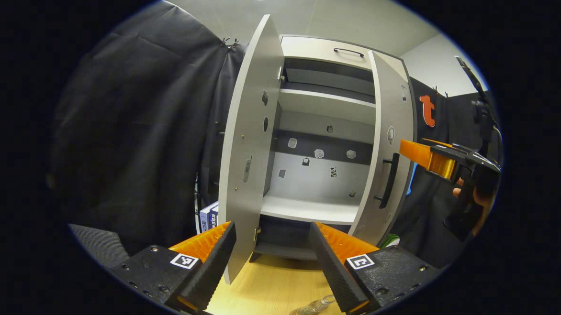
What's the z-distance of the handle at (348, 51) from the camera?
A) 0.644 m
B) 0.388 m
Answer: B)
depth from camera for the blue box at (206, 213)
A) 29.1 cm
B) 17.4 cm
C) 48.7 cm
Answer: C)
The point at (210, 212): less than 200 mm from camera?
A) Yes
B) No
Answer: B)
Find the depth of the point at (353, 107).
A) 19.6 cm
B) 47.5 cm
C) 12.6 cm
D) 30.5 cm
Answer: B)
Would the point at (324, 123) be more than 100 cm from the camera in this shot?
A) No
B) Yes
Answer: A)
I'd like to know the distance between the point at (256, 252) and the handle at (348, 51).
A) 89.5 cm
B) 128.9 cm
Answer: A)
